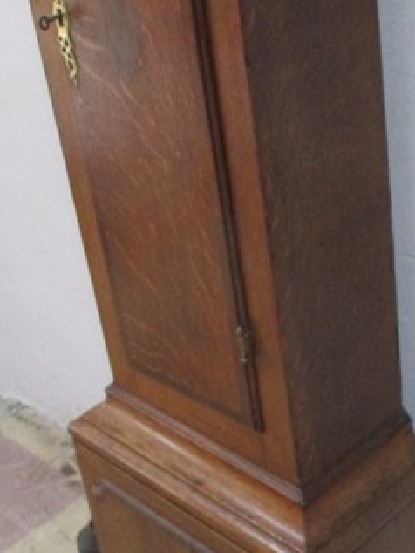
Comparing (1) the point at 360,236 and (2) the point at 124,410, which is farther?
(2) the point at 124,410

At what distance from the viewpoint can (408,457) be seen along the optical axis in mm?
1139

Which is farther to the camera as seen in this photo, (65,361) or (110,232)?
(65,361)

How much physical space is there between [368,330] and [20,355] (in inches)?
45.9

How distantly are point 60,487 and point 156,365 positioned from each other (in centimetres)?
80

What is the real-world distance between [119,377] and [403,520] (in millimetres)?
405

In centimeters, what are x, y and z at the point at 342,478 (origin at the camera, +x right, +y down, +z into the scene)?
(15, 23, 107)

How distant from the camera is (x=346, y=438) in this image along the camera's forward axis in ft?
3.51

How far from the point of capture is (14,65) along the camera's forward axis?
1599 millimetres

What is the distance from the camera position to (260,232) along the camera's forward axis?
91cm

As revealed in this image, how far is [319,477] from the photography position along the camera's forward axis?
41.3 inches

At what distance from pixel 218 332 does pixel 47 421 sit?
1.13m

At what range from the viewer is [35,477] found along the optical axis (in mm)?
1909

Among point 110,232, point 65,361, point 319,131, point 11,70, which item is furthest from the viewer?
point 65,361

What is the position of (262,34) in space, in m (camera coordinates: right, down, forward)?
(0.05, -0.21, 0.83)

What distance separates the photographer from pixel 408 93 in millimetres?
1001

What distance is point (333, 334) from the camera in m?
1.01

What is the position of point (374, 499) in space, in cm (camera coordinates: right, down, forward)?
(19, 26, 109)

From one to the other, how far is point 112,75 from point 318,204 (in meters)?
0.25

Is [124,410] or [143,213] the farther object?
[124,410]

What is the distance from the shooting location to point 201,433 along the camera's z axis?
1.15 metres

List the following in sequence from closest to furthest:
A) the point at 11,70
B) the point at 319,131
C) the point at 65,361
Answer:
the point at 319,131, the point at 11,70, the point at 65,361

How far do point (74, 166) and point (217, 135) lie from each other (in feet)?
0.95
